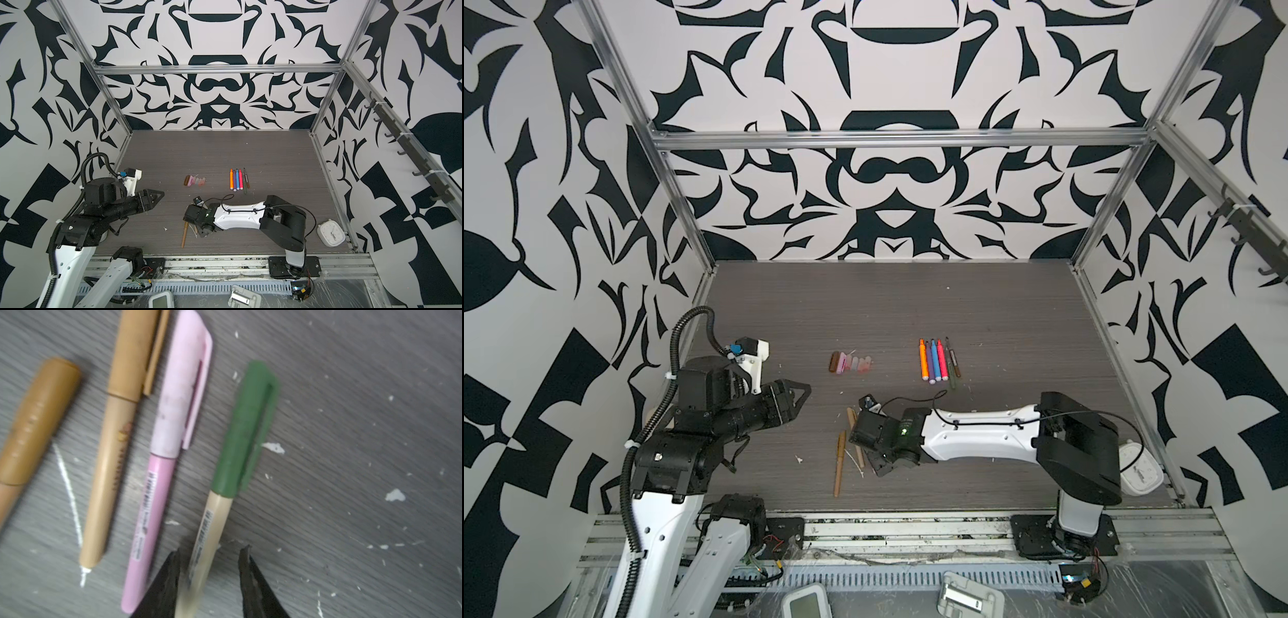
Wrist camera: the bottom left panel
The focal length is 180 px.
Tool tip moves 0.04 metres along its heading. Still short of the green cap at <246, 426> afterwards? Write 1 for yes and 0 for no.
0
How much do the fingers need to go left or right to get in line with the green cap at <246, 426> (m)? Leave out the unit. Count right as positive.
+0.017
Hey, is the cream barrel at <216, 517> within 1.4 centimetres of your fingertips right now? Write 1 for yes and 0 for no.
0
